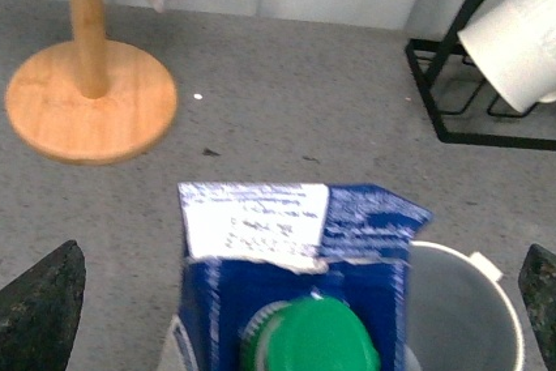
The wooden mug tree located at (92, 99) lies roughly 335 mm from the fingertips.
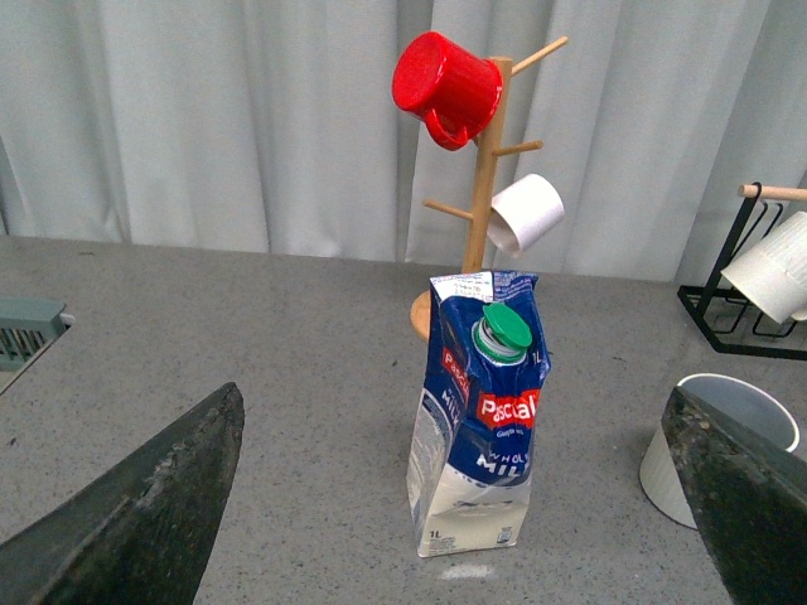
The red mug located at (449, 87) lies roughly 359 mm from the fingertips.
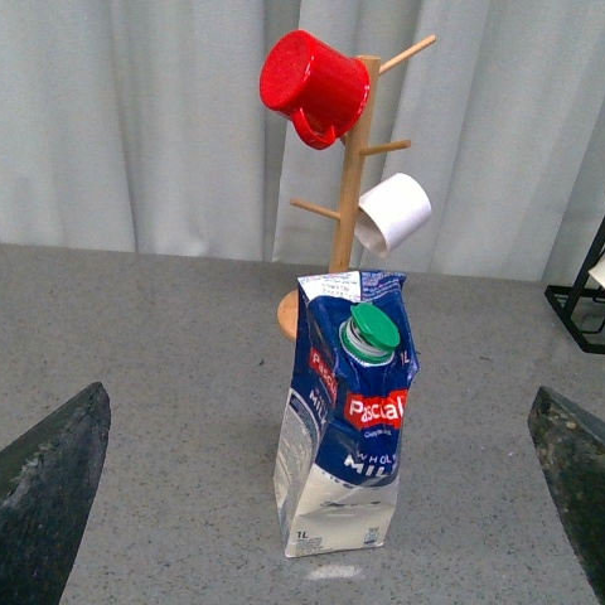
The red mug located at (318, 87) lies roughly 358 mm from the fingertips.
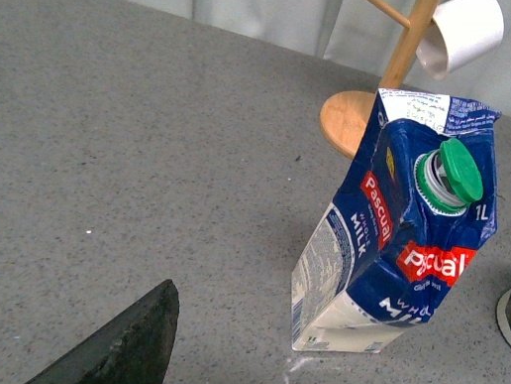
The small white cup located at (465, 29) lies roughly 380 mm from the fingertips.
